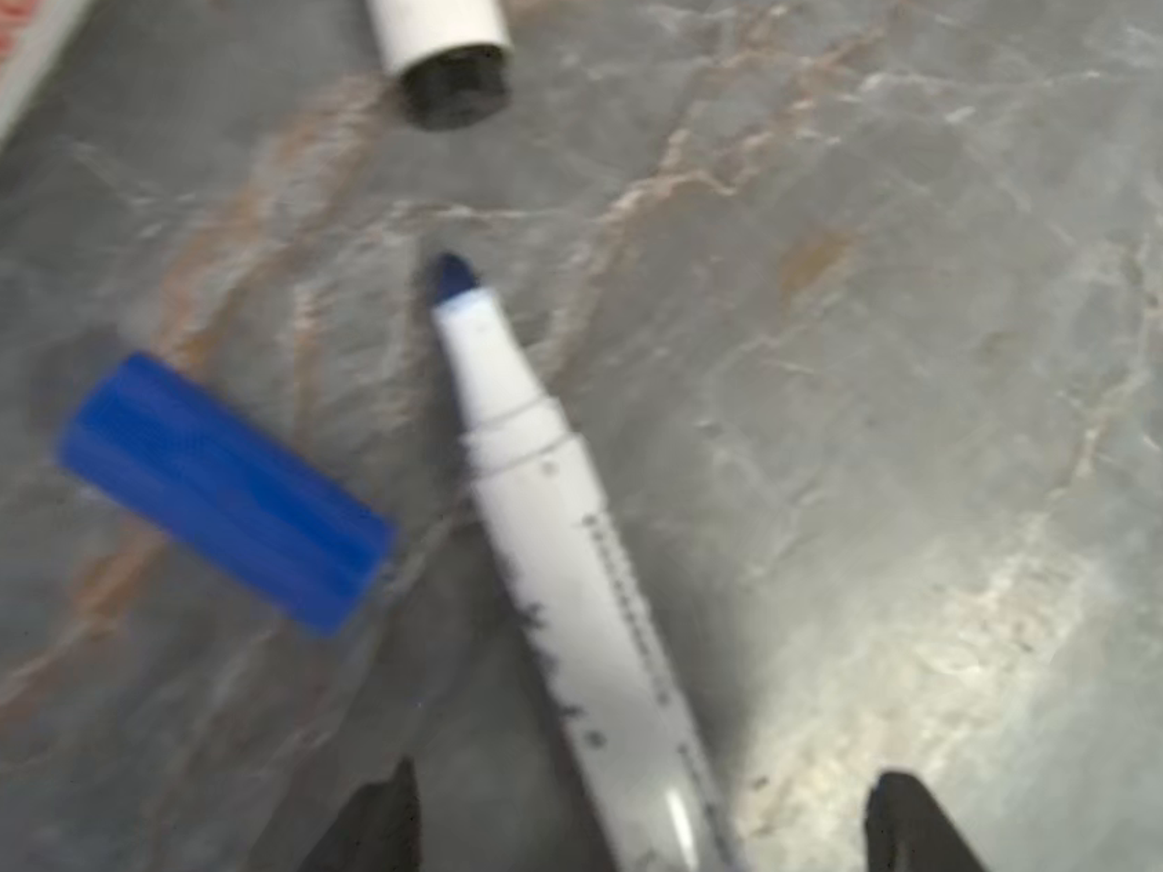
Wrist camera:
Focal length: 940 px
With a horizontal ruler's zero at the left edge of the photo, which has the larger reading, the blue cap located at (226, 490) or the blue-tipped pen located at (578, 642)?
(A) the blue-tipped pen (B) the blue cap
(A)
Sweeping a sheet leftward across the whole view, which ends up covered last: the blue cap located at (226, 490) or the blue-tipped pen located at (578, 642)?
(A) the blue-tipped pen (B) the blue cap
(B)
